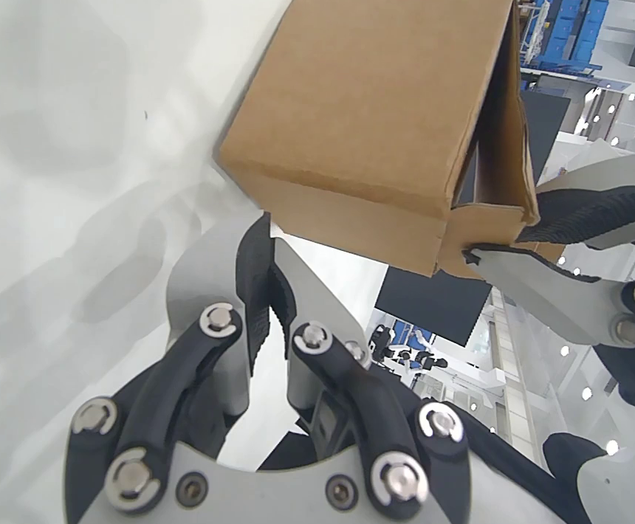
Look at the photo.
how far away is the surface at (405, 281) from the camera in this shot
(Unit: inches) approx. 46.8 in
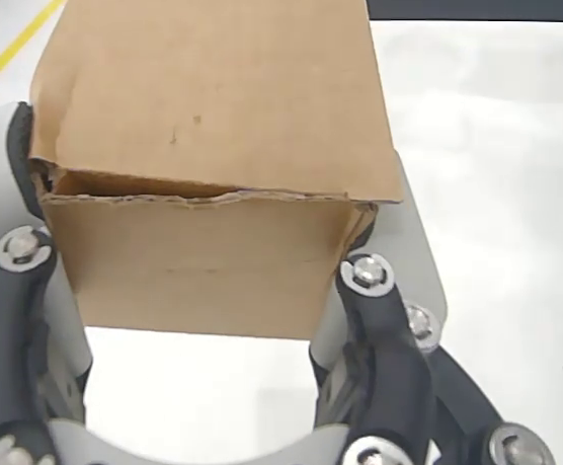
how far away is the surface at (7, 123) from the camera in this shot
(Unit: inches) approx. 3.6 in
